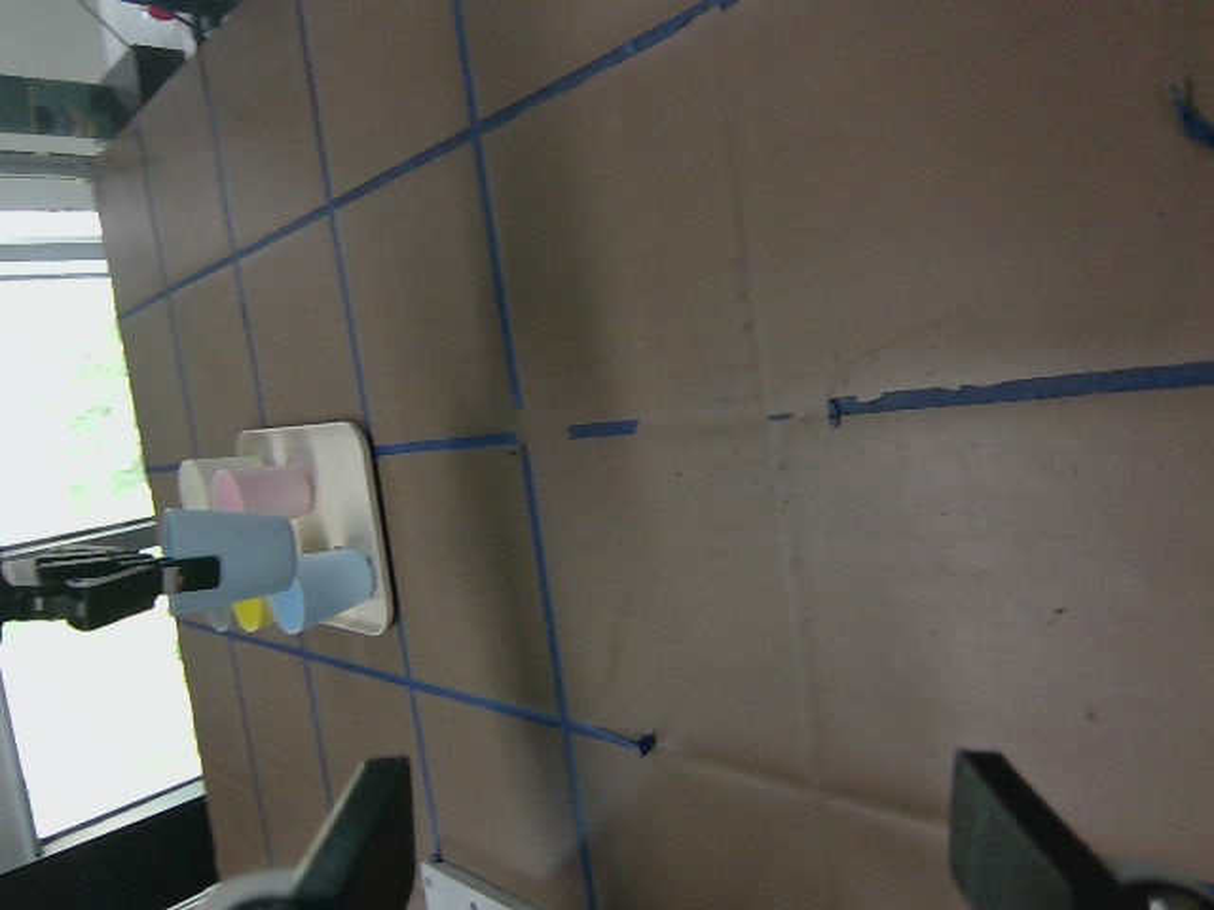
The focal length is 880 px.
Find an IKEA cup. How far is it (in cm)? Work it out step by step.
Position in the image: (334, 582)
Endpoints: (305, 555), (336, 616)
Apparent size = √((336 − 305)² + (616 − 555)²) = 68 px
True size ≈ 6.8 cm
Distance = focal length × true size ÷ apparent size = 880 × 6.8 ÷ 68 = 88.0 cm
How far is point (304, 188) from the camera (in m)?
0.837
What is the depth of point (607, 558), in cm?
63.5
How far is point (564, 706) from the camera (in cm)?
70.3
